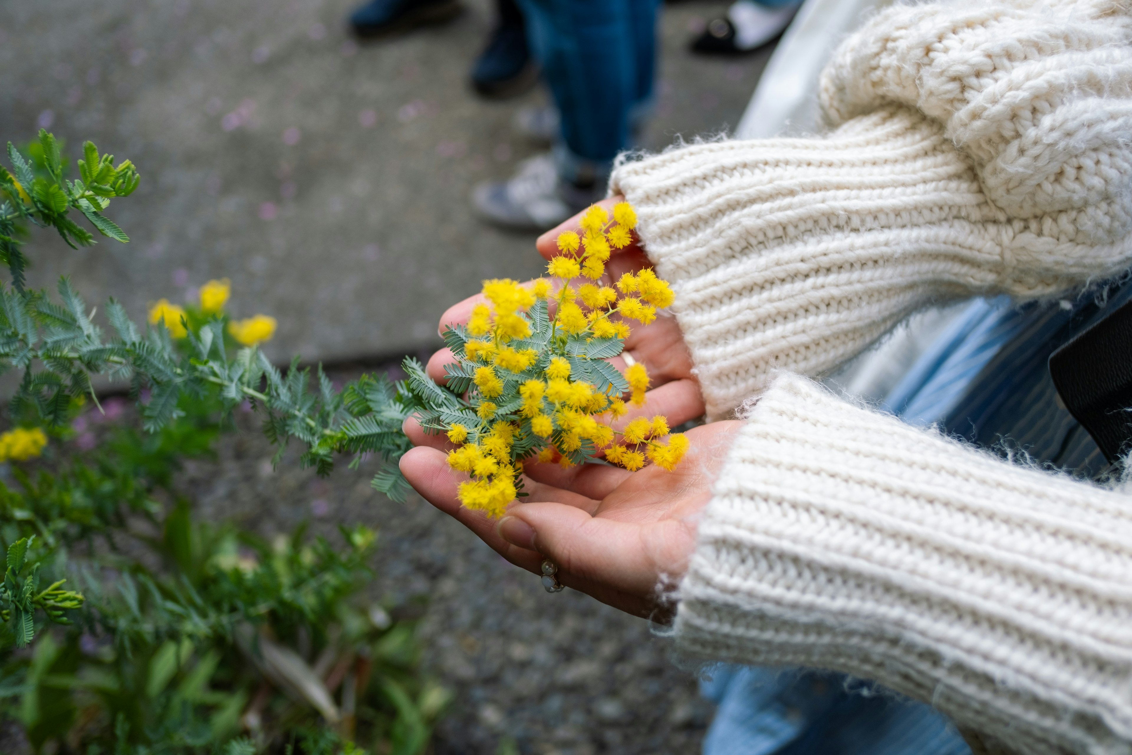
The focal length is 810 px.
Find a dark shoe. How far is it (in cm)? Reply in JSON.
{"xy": [505, 63], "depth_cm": 138.4}
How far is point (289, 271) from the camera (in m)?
1.194
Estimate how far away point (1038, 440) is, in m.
0.536
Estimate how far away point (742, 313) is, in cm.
47.8
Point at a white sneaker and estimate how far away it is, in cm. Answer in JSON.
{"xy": [532, 197], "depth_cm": 122.2}
